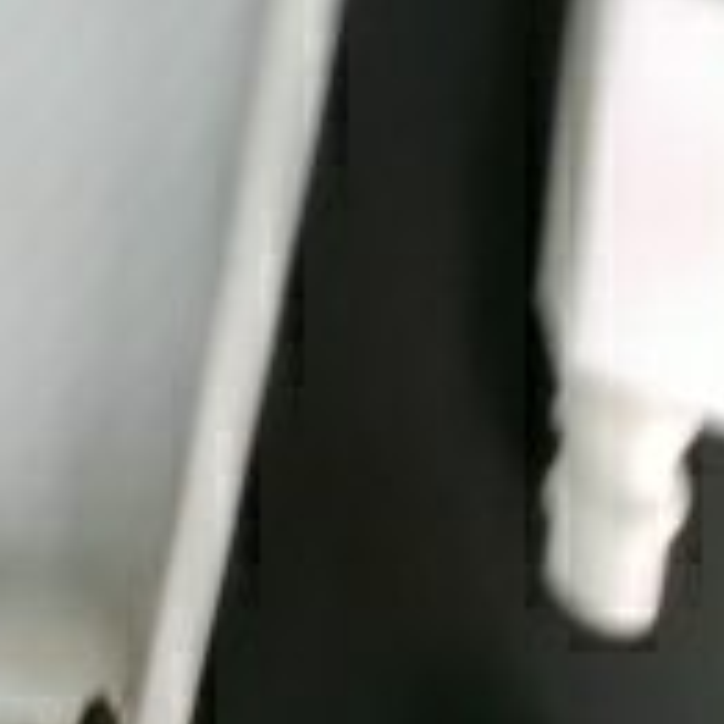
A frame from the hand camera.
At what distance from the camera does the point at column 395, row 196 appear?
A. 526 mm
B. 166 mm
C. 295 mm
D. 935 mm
B
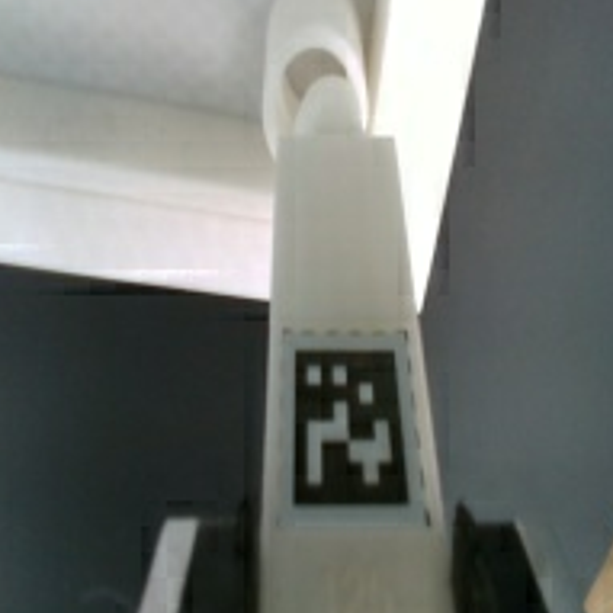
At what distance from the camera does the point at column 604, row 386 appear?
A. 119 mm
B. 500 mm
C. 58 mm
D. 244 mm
D
